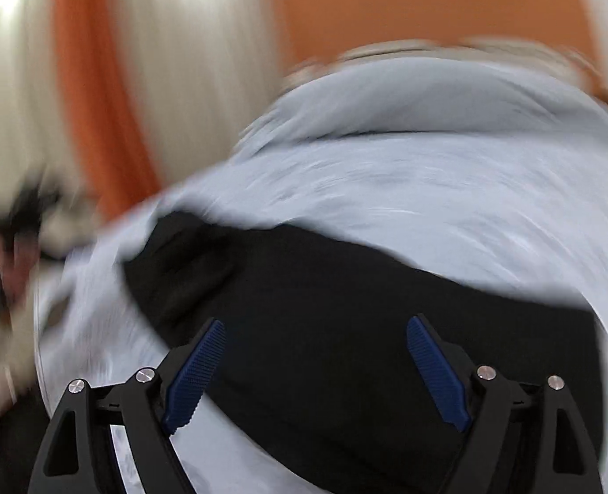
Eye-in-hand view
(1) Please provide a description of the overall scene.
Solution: The photo shows a blurry view of a bed with white bedding, on which a dark piece of fabric is spread. Two gripper fingers with blue pads extend from the bottom of the view. Pale and orange curtains hang at the left, and an orange surface is visible in the background.
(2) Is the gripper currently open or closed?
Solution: It is open.
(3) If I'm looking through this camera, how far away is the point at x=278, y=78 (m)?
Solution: 1.93
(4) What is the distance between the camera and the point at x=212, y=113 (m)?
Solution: 1.57
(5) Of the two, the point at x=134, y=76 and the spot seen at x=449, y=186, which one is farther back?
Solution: point at x=134, y=76
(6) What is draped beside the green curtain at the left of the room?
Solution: The vivid curtain is orange, not green; a pale curtain hangs beside it.
